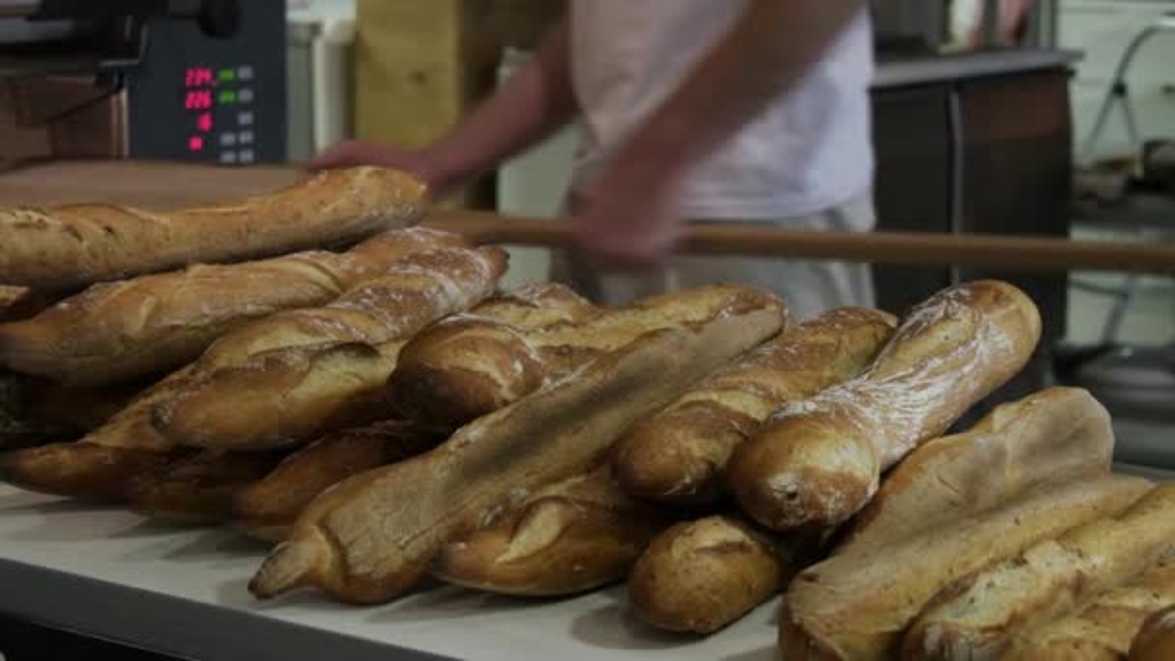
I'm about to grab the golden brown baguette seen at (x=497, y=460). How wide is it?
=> I'd say 0.07 metres.
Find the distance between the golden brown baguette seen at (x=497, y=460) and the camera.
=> The golden brown baguette seen at (x=497, y=460) sits about 2.40 metres away.
